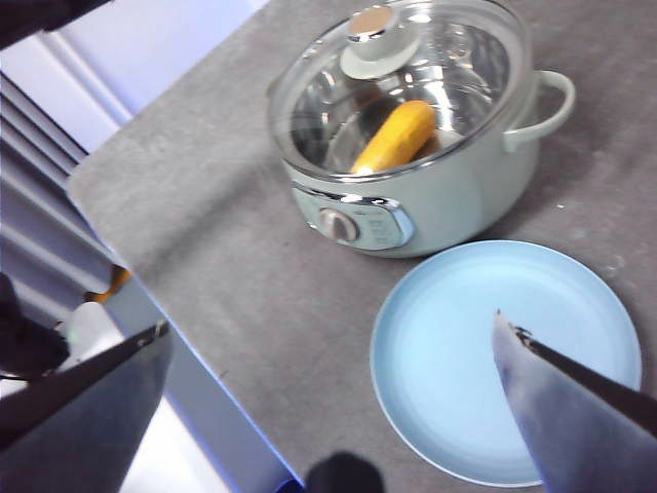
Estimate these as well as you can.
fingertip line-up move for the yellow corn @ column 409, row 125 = 7.2 cm right and 1.7 cm up
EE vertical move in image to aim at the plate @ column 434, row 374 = down
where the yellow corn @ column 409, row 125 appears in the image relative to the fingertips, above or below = above
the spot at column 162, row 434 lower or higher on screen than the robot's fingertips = lower
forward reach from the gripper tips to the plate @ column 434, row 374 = 20.9 cm
